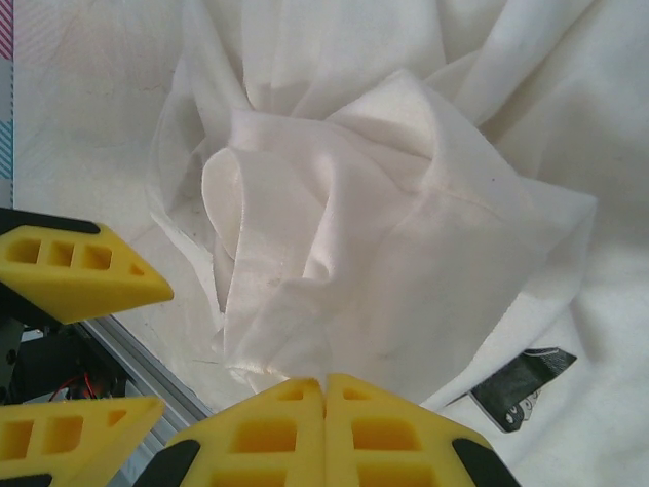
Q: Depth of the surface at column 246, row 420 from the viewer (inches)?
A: 2.8 inches.
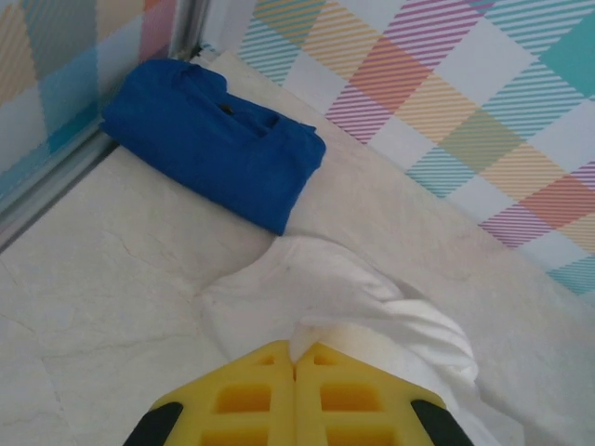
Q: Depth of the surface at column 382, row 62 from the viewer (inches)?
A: 20.5 inches.
